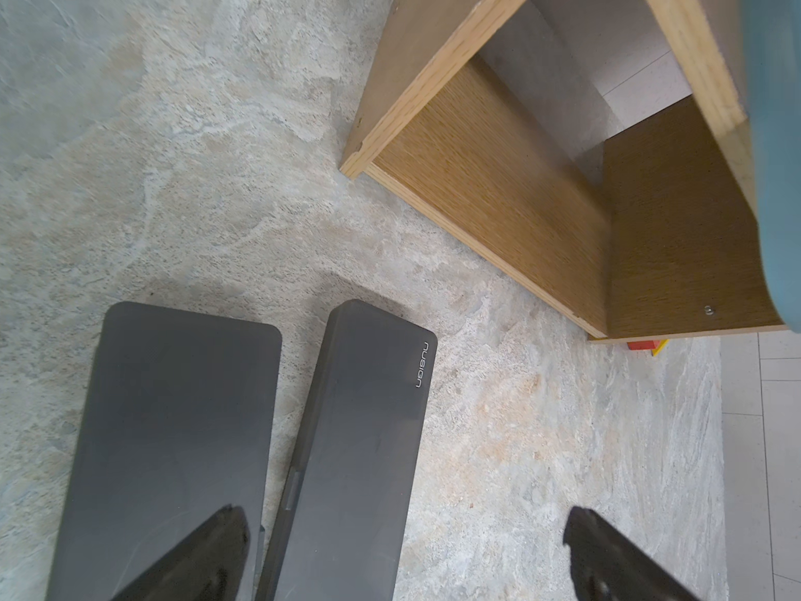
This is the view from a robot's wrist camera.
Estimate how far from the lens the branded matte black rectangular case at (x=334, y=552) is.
Approximately 176 mm.
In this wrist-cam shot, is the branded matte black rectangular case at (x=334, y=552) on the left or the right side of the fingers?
For the branded matte black rectangular case at (x=334, y=552), it's left.
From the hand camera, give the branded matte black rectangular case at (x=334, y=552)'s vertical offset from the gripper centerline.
Estimate: 89 mm down.
